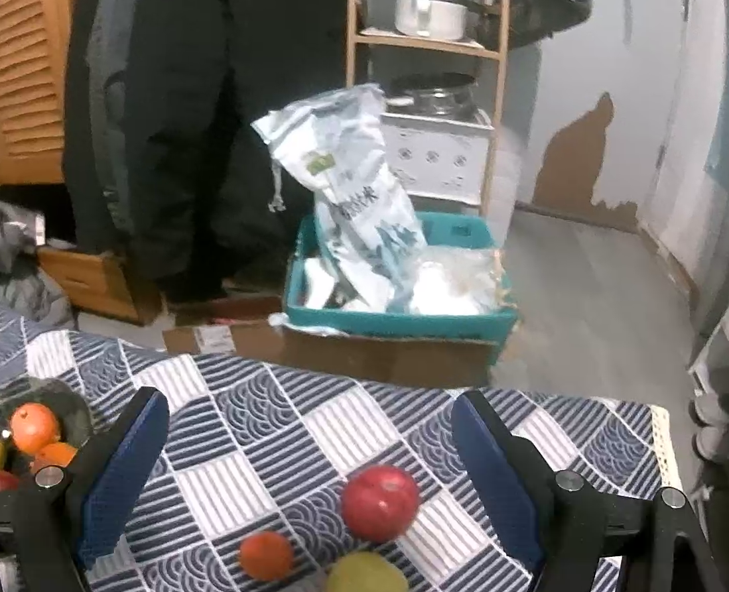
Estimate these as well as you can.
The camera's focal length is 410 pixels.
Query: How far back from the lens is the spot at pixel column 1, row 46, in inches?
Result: Around 19.2in.
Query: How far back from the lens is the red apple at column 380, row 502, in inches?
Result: Around 12.1in.
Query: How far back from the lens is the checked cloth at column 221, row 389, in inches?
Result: Around 16.6in.
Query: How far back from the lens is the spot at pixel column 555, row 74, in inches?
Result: Around 49.7in.
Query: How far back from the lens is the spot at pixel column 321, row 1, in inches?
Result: Around 25.6in.
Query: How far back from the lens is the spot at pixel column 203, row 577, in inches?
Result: Around 10.8in.
